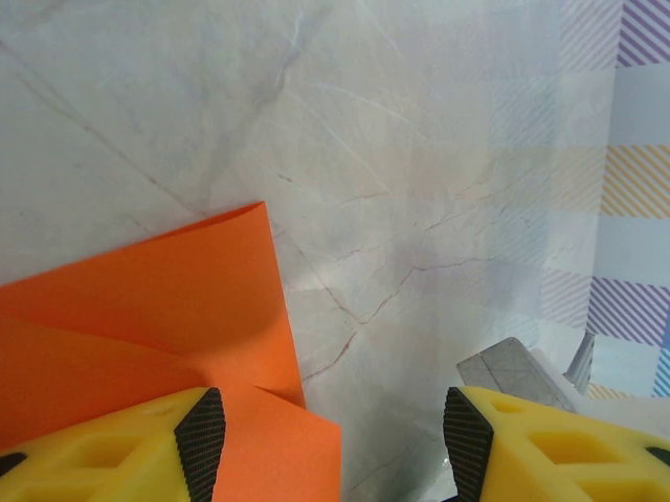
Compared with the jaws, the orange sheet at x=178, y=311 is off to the left.
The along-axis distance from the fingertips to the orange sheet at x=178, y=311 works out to 0.5 cm.
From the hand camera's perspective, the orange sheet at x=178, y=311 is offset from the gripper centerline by 2.3 cm up.
